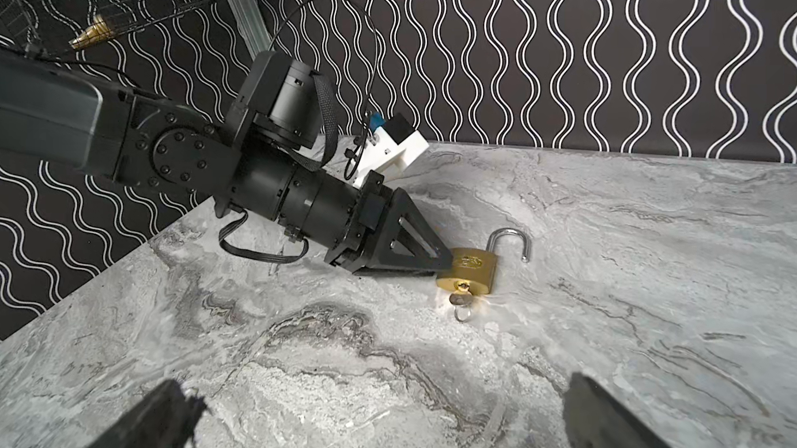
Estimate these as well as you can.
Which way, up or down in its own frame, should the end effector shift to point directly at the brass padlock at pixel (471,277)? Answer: down
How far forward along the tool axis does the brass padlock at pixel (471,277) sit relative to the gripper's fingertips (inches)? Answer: roughly 8.2 in
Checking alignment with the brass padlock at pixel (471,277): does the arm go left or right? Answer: right
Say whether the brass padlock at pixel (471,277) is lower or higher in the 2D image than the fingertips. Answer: higher
